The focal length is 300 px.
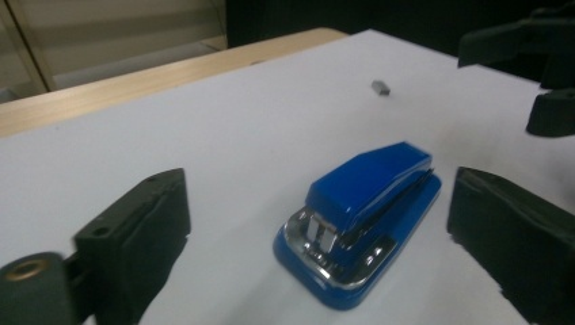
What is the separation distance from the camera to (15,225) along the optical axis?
0.549ft

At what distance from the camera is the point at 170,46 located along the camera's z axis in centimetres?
151.6

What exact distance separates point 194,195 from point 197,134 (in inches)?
2.78

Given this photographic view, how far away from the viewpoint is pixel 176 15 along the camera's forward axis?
1.468 metres

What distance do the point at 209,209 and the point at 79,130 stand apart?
140 mm

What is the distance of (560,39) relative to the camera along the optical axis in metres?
0.190

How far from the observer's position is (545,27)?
7.58 inches

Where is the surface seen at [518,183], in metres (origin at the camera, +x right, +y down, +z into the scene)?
(0.192, 0.017, 0.243)

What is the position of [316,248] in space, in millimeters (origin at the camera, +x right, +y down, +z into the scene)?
(15, 45, 155)

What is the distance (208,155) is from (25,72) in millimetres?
1293

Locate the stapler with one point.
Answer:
(360, 226)

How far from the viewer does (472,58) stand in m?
0.220

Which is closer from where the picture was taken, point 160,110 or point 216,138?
point 216,138

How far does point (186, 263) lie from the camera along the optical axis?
0.526 ft

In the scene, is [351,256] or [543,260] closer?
[543,260]

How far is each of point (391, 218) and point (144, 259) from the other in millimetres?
150

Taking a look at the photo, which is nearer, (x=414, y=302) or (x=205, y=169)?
(x=414, y=302)

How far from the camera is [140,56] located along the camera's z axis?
1413 millimetres
